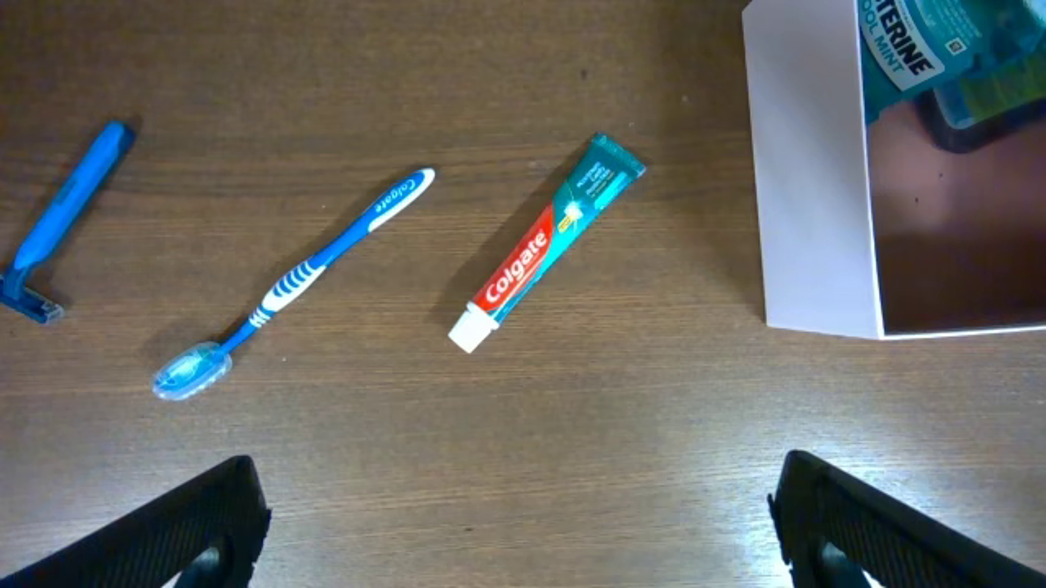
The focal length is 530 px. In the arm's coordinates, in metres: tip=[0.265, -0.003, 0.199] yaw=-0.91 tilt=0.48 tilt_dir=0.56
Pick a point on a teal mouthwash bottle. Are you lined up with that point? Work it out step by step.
Teal mouthwash bottle: at (935, 40)
Going straight down, the gripper lands at: (501, 361)
Gap right in the picture ≈ 0.172 m
Gap up in the picture ≈ 0.142 m
Picture right, in the arm's axes = (cos(yaw), sin(yaw)) = (cos(-0.91), sin(-0.91)) = (0.614, -0.790)
Picture up, in the arm's axes = (-sin(yaw), cos(yaw)) = (0.790, 0.614)
Move = gap right × picture right + gap up × picture up = 0.172 × (0.614, -0.790) + 0.142 × (0.790, 0.614) = (0.218, -0.049) m
Target = tip + move = (0.265, -0.003) + (0.218, -0.049) = (0.483, -0.052) m
Distance to move = √(0.218² + (-0.049)²) = 0.223 m
Lined up (within 0.02 m)? 0.223 ≥ 0.02, so no
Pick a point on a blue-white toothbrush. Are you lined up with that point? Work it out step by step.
Blue-white toothbrush: at (198, 368)
Going straight down, the gripper lands at: (501, 361)
Gap right in the picture ≈ -0.161 m
Gap up in the picture ≈ -0.004 m
Picture right, in the arm's axes = (cos(yaw), sin(yaw)) = (cos(-0.91), sin(-0.91)) = (0.614, -0.790)
Picture up, in the arm's axes = (-sin(yaw), cos(yaw)) = (0.790, 0.614)
Move = gap right × picture right + gap up × picture up = -0.161 × (0.614, -0.790) + (-0.004) × (0.790, 0.614) = (-0.102, 0.125) m
Target = tip + move = (0.265, -0.003) + (-0.102, 0.125) = (0.163, 0.122) m
Distance to move = √((-0.102)² + 0.125²) = 0.161 m
Lined up (within 0.02 m)? 0.161 ≥ 0.02, so no
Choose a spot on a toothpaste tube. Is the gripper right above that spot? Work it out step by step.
Toothpaste tube: at (608, 170)
Going straight down, the gripper lands at: (501, 361)
Gap right in the picture ≈ 0.058 m
Gap up in the picture ≈ 0.109 m
Picture right, in the arm's axes = (cos(yaw), sin(yaw)) = (cos(-0.91), sin(-0.91)) = (0.614, -0.790)
Picture up, in the arm's axes = (-sin(yaw), cos(yaw)) = (0.790, 0.614)
Move = gap right × picture right + gap up × picture up = 0.058 × (0.614, -0.790) + 0.109 × (0.790, 0.614) = (0.122, 0.021) m
Target = tip + move = (0.265, -0.003) + (0.122, 0.021) = (0.387, 0.018) m
Distance to move = √(0.122² + 0.021²) = 0.124 m
Lined up (within 0.02 m)? 0.124 ≥ 0.02, so no
